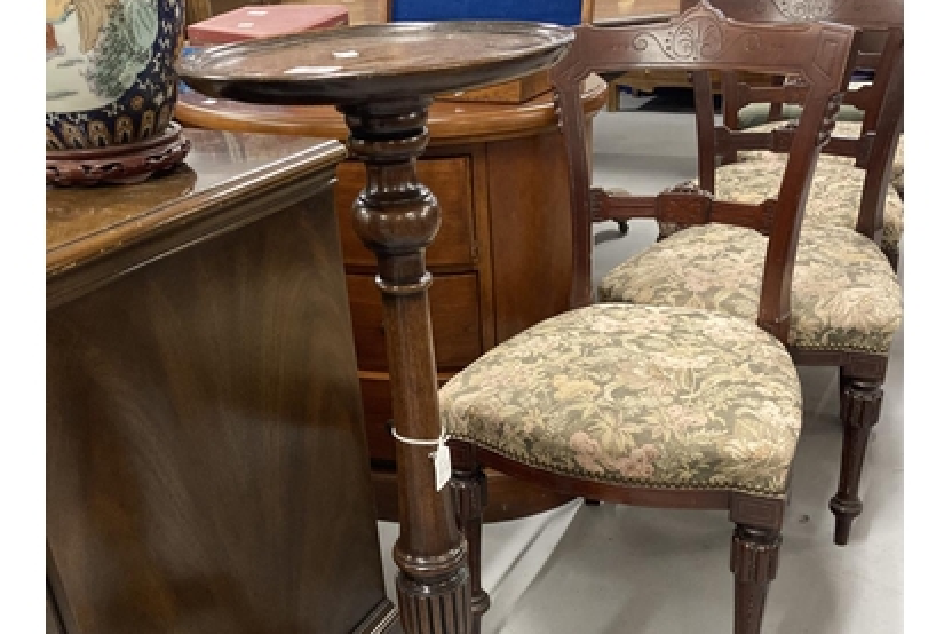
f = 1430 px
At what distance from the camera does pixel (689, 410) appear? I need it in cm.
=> 151.3 centimetres.
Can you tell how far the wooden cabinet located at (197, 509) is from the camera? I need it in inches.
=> Depth: 53.1 inches.
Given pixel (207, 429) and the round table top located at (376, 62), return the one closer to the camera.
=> Should be the round table top located at (376, 62).
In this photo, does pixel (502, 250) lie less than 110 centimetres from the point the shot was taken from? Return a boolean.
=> False
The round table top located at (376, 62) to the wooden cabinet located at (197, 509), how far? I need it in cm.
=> About 47.7 centimetres apart.
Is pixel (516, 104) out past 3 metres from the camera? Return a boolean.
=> False
